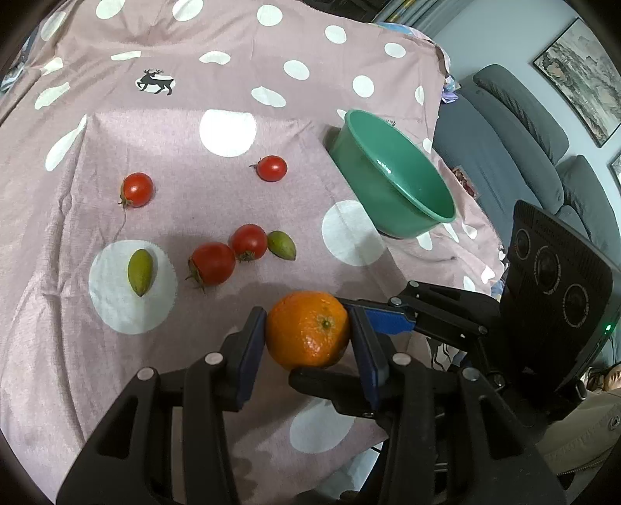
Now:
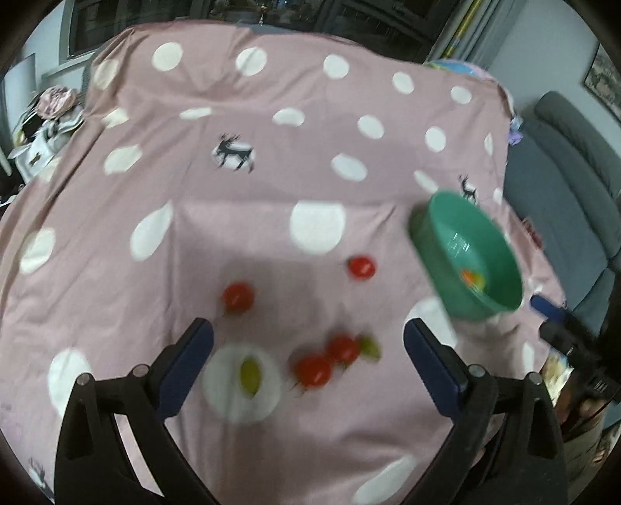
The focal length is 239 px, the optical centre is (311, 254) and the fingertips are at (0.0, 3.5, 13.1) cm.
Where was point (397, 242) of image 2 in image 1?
[312, 149]
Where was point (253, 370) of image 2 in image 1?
[145, 262]
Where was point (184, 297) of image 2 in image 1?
[82, 190]
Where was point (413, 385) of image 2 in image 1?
[334, 287]
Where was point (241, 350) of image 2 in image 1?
[136, 243]
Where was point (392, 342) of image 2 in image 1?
[308, 241]
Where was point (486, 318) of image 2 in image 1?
[416, 234]
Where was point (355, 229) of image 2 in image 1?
[268, 137]
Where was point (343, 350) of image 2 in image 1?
[248, 241]
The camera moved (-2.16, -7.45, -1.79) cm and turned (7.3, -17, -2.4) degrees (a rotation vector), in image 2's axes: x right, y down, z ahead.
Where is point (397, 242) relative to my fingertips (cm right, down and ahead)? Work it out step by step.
Same point in image 1: (312, 149)
Lens distortion: too large to triangulate
Depth ≈ 28.7 cm
Right of the camera ≈ 10.8 cm
Down from the camera ≈ -1.5 cm
Offset = (right, down, depth) − fingertips = (10.8, -1.5, 28.7) − (0.0, 3.5, 13.1) = (10.8, -5.0, 15.6) cm
Between the fingers? no
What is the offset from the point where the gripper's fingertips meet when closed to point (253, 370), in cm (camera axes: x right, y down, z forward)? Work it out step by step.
Same point in image 1: (145, 262)
Lens distortion: too large to triangulate
Depth ≈ 17.0 cm
Right of the camera ≈ -4.6 cm
Down from the camera ≈ 9.2 cm
Offset = (right, down, depth) − fingertips = (-4.6, 9.2, 17.0) − (0.0, 3.5, 13.1) = (-4.6, 5.7, 3.9) cm
Between the fingers? no
